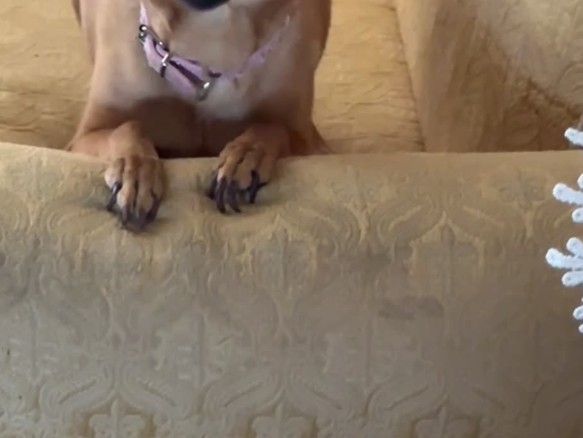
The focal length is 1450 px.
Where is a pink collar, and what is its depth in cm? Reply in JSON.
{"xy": [191, 68], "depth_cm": 121.2}
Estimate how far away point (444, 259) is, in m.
0.979
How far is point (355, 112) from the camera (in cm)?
137.2
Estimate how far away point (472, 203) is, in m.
0.991
